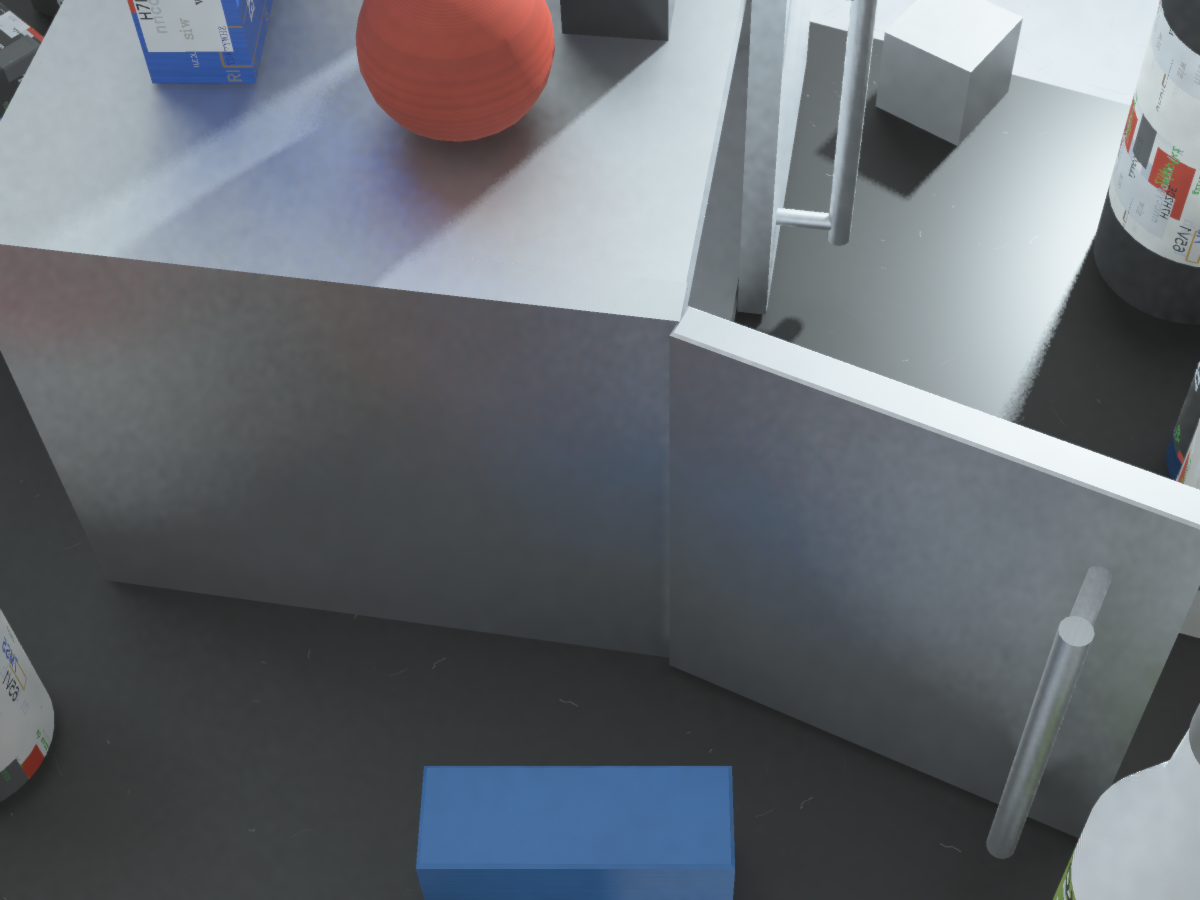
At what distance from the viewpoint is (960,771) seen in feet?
2.367

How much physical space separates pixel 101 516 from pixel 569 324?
0.857 feet

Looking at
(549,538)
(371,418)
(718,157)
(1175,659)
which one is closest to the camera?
(371,418)

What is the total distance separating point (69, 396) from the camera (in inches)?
27.32

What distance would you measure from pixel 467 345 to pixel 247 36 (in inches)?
5.60

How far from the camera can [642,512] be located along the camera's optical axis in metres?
0.689

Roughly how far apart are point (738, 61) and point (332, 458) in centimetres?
38.5

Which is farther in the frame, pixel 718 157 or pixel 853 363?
pixel 718 157

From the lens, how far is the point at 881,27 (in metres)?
2.041

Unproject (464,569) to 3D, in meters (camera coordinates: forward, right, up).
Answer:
(0.746, -0.055, -0.049)

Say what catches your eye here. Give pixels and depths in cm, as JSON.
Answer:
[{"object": "block", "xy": [948, 64], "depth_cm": 91.5}]

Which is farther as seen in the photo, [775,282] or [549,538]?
[775,282]

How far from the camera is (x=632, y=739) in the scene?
752 millimetres

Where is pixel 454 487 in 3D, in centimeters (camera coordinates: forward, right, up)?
(69.8, -5.6, -1.4)

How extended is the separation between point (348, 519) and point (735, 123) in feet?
1.097

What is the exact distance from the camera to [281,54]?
26.75 inches

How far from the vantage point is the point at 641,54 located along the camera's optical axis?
0.673 m

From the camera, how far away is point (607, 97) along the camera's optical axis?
0.660 m
